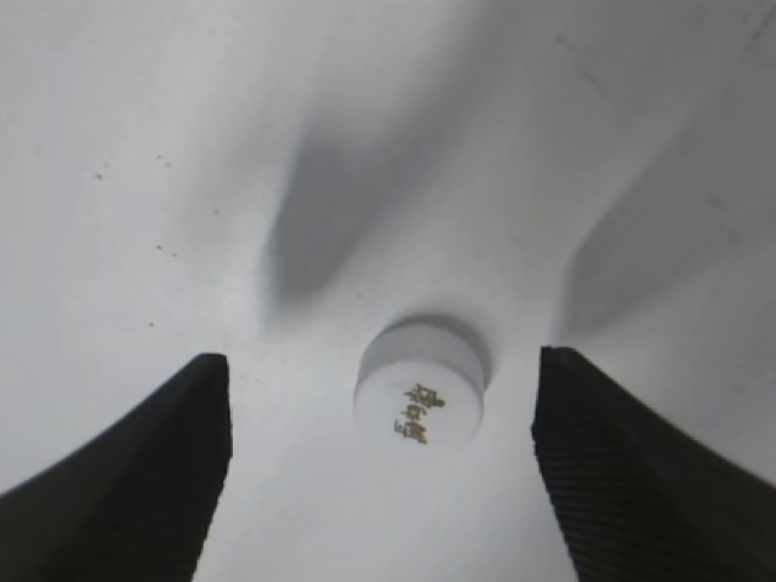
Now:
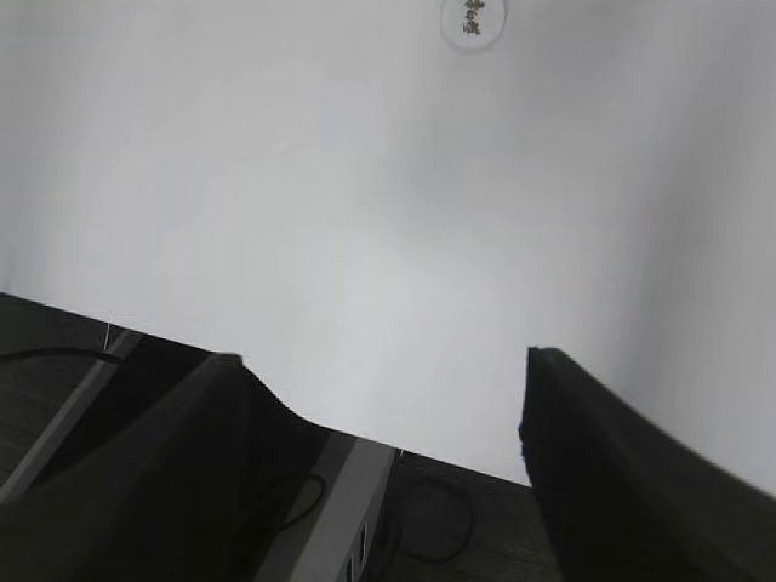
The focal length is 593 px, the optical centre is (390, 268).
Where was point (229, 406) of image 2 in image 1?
on the gripper
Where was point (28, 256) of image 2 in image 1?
out of view
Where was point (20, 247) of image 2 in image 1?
out of view
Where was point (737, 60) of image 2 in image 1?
out of view
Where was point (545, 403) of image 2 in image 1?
on the gripper
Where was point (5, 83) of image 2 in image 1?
out of view
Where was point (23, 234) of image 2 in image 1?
out of view
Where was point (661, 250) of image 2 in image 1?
out of view
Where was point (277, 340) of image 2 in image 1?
out of view
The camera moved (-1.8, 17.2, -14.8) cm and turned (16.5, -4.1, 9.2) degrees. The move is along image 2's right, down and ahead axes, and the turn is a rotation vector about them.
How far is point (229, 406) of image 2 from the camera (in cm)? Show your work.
Same point in image 1: it moves with the camera, so can't triangulate
Depth ~ 10.8 cm
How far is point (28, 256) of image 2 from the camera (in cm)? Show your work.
Same point in image 1: out of view, so can't triangulate
Depth ~ 33.1 cm
